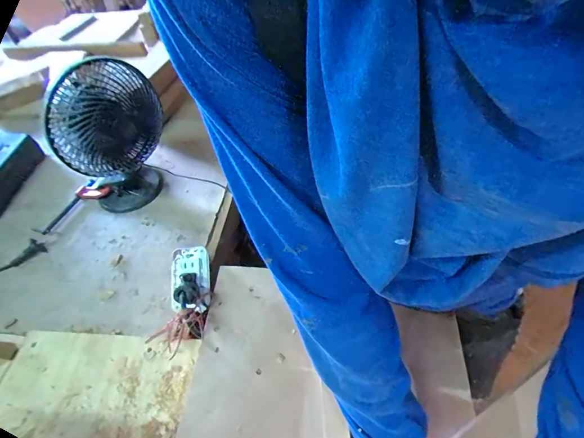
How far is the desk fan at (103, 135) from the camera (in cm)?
66.3
